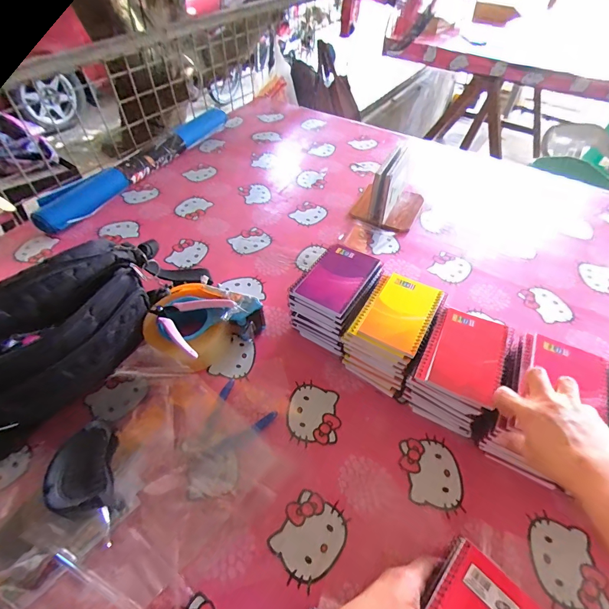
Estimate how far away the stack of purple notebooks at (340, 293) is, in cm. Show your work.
Edges: (351, 248), (306, 339)
Real size: about 16.4 cm
Size in the image = sqrt((351 - 306)^2 + (339 - 248)^2) = 102 px
Focal length: about 360 px
Distance = focal length * real size / size in the image = 360 * 16.4 / 102 = 57.9 cm
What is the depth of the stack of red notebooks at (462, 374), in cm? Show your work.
Edges: (491, 321), (439, 425)
Real size: about 16.0 cm
Size in the image = sqrt((491 - 439)^2 + (425 - 321)^2) = 116 px
Distance = focal length * real size / size in the image = 360 * 16.0 / 116 = 49.7 cm
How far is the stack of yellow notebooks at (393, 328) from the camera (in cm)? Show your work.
Edges: (412, 279), (365, 382)
Real size: about 16.9 cm
Size in the image = sqrt((412 - 365)^2 + (382 - 279)^2) = 113 px
Distance = focal length * real size / size in the image = 360 * 16.9 / 113 = 53.8 cm
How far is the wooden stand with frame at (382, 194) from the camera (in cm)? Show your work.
Edges: (406, 145), (355, 219)
Real size: about 19.1 cm
Size in the image = sqrt((406 - 355)^2 + (219 - 145)^2) = 90 px
Distance = focal length * real size / size in the image = 360 * 19.1 / 90 = 76.4 cm
